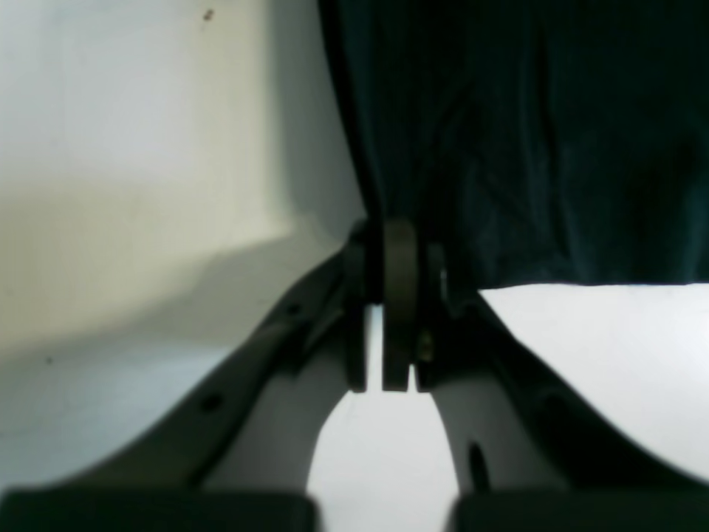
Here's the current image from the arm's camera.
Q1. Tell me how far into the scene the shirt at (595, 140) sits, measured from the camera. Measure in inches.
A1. 5.0

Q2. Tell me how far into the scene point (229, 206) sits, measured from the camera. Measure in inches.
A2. 4.4

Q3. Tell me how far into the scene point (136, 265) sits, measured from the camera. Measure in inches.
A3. 4.4

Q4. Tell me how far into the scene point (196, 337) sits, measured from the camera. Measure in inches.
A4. 4.4

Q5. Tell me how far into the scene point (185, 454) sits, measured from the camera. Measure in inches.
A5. 2.2

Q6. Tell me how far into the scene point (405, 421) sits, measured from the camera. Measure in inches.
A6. 4.8

